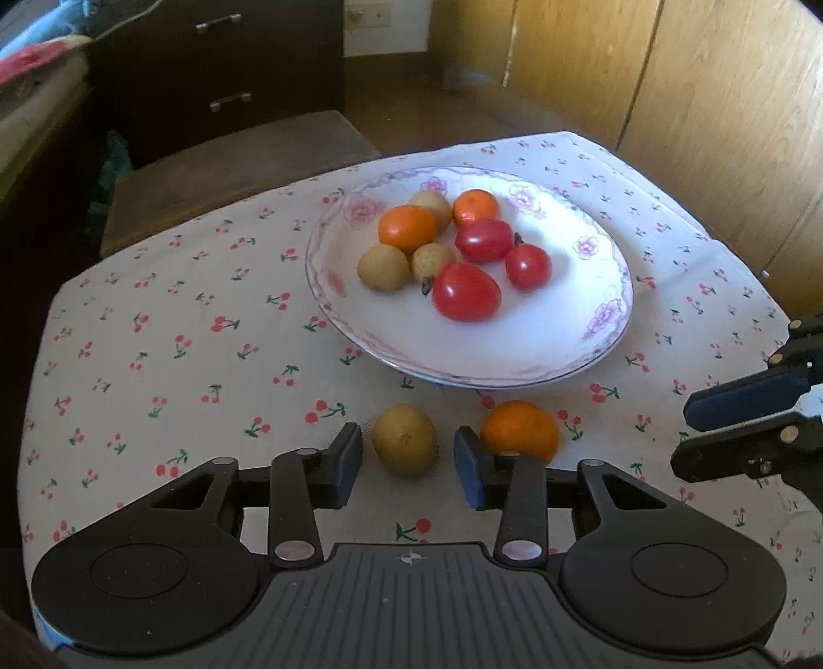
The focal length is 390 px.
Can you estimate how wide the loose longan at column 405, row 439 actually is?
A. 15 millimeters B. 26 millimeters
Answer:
B. 26 millimeters
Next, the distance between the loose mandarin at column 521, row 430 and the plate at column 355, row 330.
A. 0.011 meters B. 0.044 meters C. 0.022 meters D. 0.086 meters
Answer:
D. 0.086 meters
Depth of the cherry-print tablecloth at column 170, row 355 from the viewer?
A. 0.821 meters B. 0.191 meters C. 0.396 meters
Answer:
B. 0.191 meters
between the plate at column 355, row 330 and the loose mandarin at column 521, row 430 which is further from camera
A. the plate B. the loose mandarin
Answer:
A. the plate
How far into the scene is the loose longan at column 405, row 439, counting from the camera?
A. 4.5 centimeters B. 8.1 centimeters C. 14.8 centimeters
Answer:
C. 14.8 centimeters
